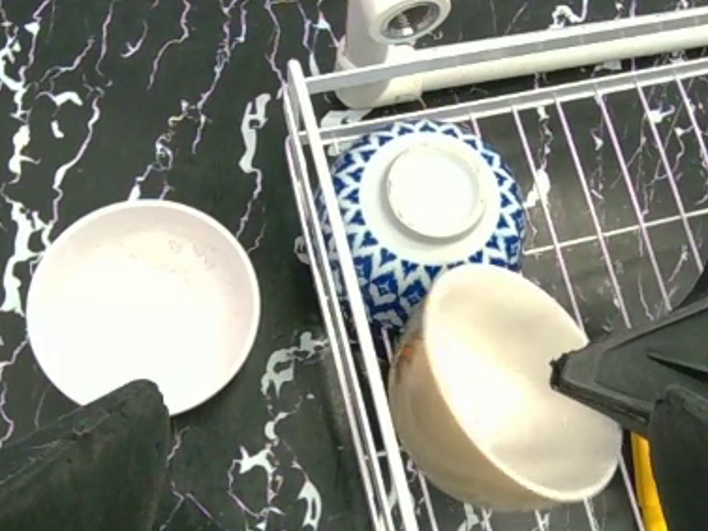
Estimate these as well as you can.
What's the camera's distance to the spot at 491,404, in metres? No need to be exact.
0.35 m
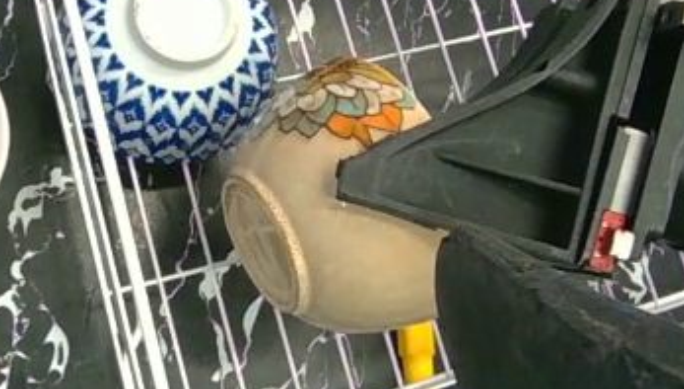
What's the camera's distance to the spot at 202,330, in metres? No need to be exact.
0.45 m
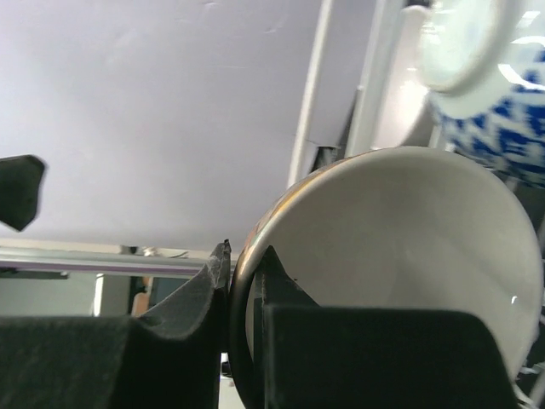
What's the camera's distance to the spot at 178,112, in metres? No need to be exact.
0.54 m
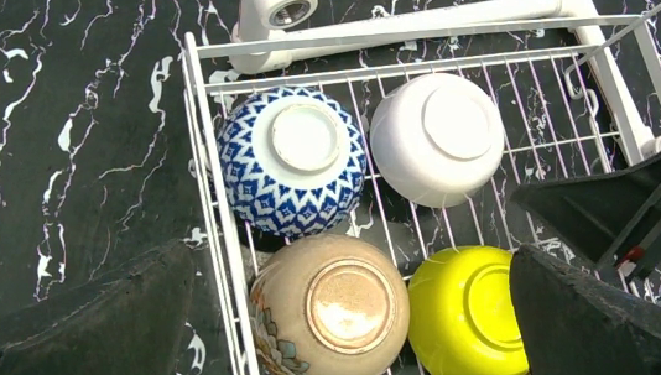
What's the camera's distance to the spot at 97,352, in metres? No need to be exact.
0.10 m
